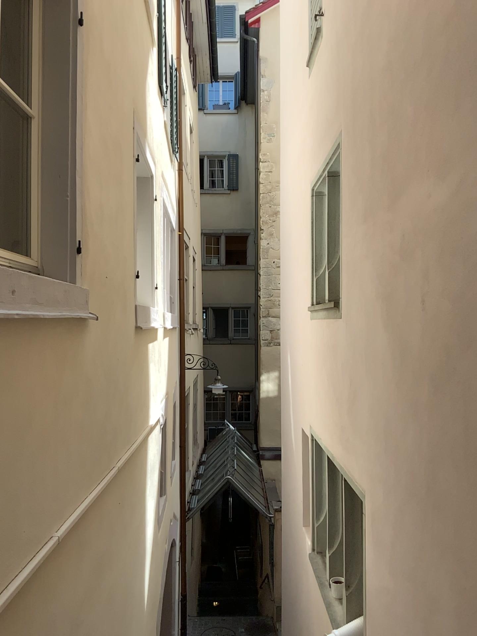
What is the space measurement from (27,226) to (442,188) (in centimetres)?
189

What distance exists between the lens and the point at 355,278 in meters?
3.69

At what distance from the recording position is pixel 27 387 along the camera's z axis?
195 centimetres

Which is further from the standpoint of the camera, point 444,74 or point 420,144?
point 420,144

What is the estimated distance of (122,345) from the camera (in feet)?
11.2

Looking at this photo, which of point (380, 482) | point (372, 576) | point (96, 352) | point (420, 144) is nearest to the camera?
point (420, 144)

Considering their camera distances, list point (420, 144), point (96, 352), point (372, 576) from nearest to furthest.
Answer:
point (420, 144) < point (96, 352) < point (372, 576)

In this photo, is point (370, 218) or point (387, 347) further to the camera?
point (370, 218)

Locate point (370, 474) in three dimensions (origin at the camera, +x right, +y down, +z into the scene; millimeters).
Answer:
(810, 981, 3279)

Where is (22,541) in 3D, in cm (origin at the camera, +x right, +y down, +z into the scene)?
(-77, 80, 188)

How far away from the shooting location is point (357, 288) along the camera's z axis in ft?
11.9

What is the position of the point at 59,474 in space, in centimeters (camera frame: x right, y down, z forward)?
(-77, 68, 228)

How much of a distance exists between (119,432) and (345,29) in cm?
324

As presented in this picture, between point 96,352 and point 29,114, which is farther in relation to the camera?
point 96,352

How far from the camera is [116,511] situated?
3490 millimetres

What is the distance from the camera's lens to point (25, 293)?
190cm

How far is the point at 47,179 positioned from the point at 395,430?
2.16 meters

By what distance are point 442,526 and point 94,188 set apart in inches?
92.2

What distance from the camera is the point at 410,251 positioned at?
8.43 ft

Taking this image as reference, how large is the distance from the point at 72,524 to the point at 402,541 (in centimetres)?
160

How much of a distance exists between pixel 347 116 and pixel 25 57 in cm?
223

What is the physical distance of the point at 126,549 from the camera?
3797mm

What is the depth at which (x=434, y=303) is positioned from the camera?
2254 millimetres
